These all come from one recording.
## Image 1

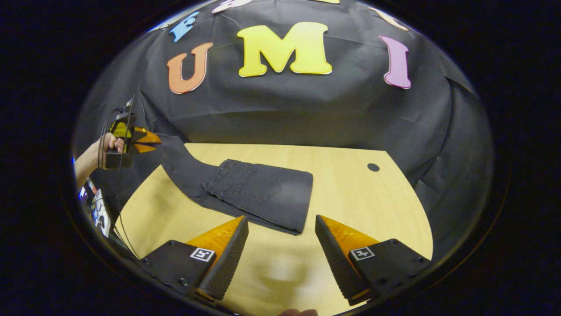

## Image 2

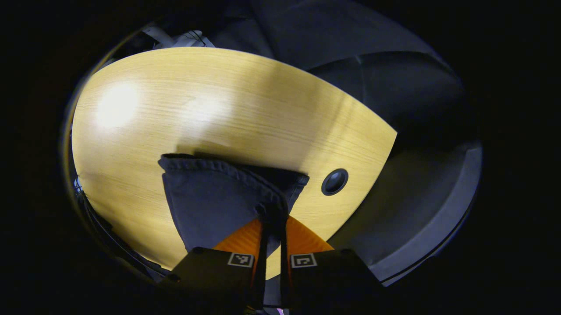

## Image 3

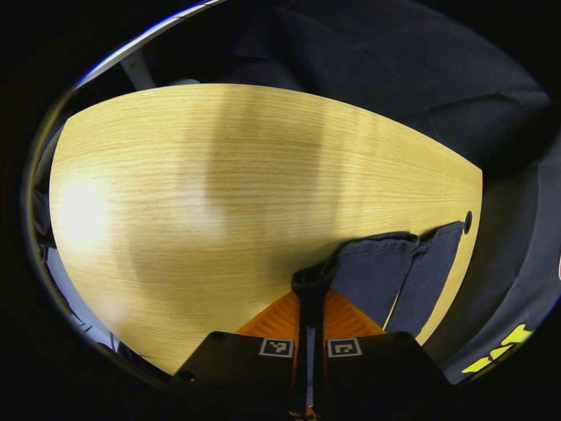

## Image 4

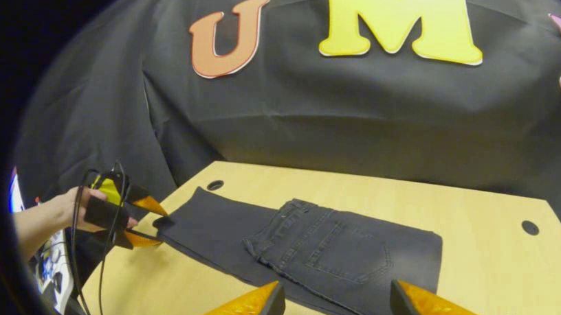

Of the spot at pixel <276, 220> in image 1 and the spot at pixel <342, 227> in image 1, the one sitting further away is the spot at pixel <276, 220> in image 1.
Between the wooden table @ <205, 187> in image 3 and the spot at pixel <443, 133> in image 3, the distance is 66 centimeters.
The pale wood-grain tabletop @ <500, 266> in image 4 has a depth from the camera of 19 centimeters.
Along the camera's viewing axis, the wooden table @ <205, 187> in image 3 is 11 centimeters out.
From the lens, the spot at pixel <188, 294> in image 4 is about 31 centimeters away.
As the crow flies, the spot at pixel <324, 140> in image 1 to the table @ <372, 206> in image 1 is 38 centimeters.
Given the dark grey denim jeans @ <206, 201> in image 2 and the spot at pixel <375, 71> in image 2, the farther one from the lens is the spot at pixel <375, 71> in image 2.
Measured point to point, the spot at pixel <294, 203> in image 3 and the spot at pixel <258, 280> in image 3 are 7 centimeters apart.
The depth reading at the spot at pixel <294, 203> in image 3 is 13 centimeters.
